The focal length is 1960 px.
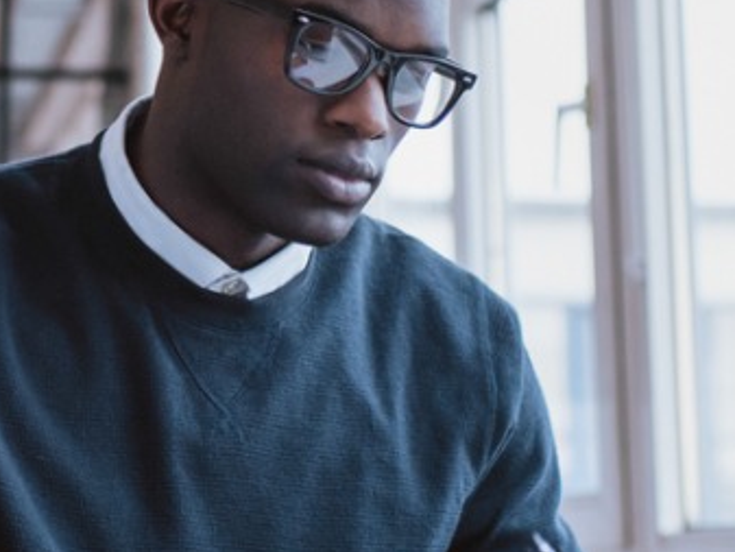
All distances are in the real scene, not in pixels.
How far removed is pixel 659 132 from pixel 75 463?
2030mm

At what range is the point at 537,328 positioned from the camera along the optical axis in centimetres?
388

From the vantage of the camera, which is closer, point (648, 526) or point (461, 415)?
point (461, 415)

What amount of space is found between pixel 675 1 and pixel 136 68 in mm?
3918

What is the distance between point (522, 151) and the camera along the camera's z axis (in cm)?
403

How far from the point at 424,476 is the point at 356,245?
0.76 ft

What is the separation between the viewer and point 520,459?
1533 mm

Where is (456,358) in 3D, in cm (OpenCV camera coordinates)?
(7, 7, 157)

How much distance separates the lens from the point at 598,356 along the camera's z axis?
3.30 m

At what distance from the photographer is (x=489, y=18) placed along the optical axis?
429 cm

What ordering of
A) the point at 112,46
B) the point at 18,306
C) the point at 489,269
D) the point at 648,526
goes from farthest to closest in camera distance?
the point at 112,46 > the point at 489,269 > the point at 648,526 > the point at 18,306

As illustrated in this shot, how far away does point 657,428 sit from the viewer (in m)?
3.13

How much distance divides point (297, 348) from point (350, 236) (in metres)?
0.17

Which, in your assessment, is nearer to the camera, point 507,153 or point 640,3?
point 640,3

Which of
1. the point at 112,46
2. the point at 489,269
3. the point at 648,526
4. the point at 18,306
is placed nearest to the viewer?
the point at 18,306

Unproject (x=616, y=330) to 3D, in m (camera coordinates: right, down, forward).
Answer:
(0.40, 0.09, 3.25)

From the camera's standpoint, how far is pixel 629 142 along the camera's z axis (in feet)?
10.6

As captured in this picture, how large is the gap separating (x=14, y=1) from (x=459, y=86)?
6117 mm

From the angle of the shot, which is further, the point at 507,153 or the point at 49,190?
the point at 507,153

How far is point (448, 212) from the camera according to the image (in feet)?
14.2

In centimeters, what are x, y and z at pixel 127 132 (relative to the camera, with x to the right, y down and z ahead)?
(-19, -12, 158)

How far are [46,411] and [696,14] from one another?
6.82 feet

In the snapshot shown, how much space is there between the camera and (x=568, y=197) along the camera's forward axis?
12.0 ft
